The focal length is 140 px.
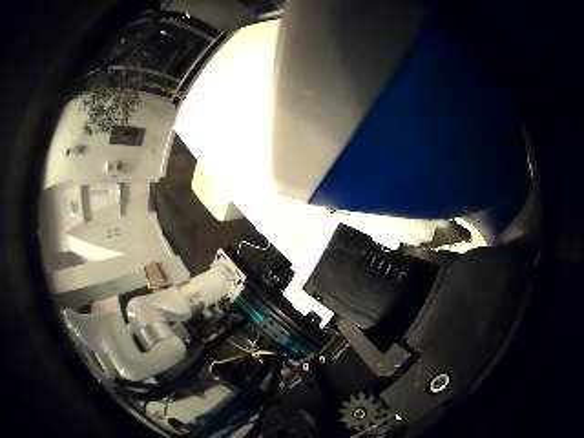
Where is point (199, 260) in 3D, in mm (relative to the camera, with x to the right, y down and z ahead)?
(-1370, 660, 1803)

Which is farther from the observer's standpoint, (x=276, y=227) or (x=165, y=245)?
(x=165, y=245)

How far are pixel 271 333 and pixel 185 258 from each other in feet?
8.216

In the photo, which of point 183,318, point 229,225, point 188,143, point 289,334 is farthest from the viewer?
point 229,225

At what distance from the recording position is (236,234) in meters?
1.430

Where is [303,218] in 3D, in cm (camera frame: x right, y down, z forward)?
(3.2, 0.5, 35.5)

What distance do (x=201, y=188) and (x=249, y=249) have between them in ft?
2.380

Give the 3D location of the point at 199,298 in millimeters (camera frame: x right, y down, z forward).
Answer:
(-240, 217, 290)

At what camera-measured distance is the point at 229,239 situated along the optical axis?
1482mm

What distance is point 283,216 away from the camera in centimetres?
38.0

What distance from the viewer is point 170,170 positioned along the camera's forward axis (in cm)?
216.8

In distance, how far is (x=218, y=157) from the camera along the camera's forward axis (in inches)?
19.48

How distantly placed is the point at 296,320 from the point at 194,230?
205.7cm

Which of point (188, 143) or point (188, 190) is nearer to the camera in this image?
point (188, 143)

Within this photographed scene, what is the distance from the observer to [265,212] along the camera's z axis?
1.327ft

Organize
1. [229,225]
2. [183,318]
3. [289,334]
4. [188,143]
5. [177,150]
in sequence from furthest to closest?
[177,150]
[229,225]
[188,143]
[289,334]
[183,318]

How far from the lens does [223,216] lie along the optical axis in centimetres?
100.1

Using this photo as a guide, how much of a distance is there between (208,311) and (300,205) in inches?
21.25

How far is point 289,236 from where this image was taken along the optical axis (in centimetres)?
37.8

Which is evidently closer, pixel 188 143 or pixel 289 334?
pixel 289 334

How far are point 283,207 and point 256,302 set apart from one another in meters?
0.304

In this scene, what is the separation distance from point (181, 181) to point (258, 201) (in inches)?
94.18

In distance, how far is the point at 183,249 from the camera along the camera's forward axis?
80.07 inches
